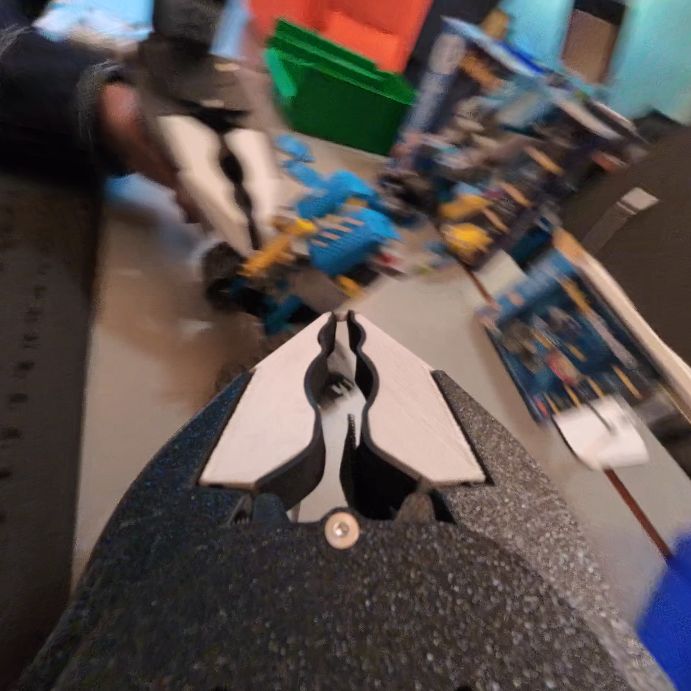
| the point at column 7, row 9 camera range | 23.2cm. |
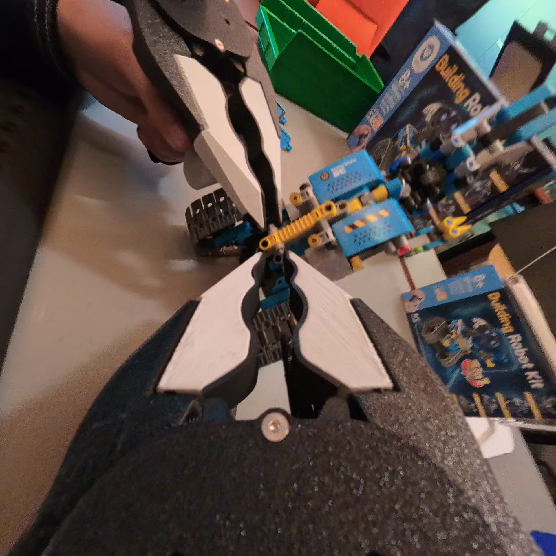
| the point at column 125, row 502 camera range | 4.1cm. |
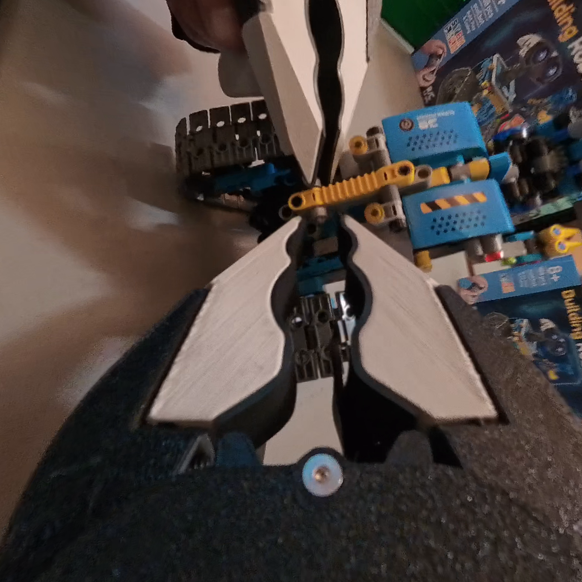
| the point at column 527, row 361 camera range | 7.1cm. |
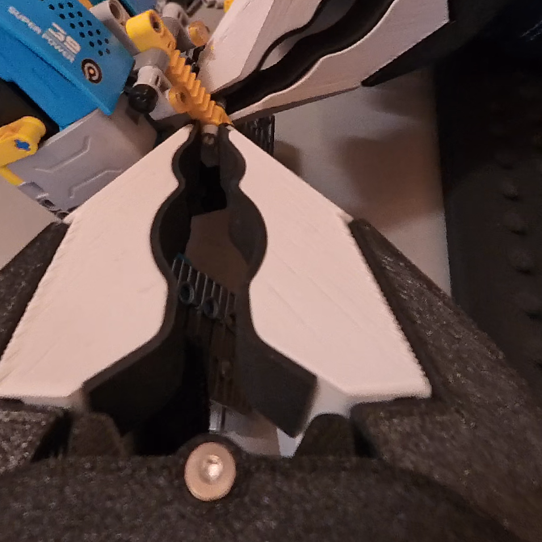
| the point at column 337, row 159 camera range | 27.6cm. |
